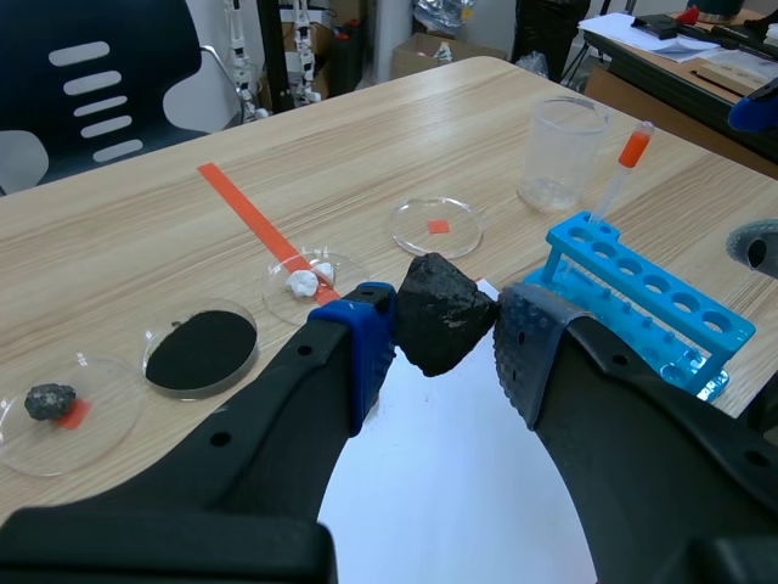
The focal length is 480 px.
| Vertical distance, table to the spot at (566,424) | 0.20 m |
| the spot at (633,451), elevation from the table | 0.22 m |
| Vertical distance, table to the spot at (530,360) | 0.20 m |
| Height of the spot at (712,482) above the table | 0.23 m |
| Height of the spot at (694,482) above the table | 0.23 m |
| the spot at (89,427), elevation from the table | 0.00 m |
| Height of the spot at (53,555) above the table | 0.25 m |
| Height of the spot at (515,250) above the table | 0.00 m |
